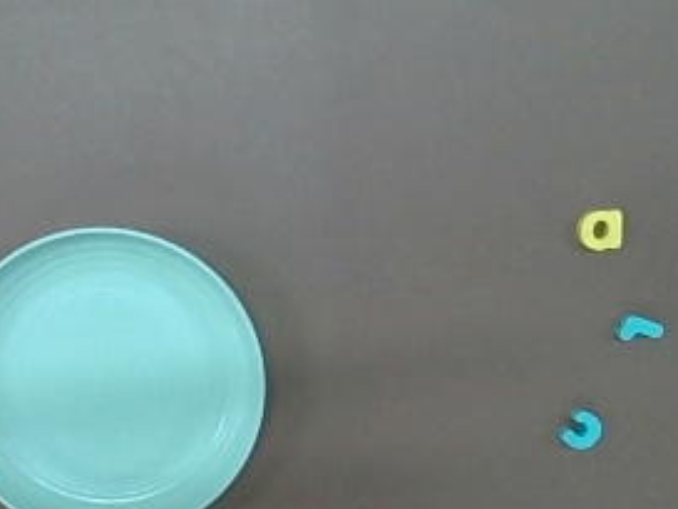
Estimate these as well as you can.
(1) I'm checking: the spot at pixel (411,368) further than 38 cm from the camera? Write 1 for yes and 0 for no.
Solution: 1
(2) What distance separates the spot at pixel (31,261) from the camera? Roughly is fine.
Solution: around 57 cm
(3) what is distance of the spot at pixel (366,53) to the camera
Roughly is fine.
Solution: around 60 cm
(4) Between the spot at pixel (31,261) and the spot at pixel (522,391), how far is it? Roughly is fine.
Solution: around 32 cm
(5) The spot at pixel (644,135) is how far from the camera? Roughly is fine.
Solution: around 63 cm
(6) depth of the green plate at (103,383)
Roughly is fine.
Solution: around 59 cm
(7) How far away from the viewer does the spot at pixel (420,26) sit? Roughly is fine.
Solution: around 60 cm
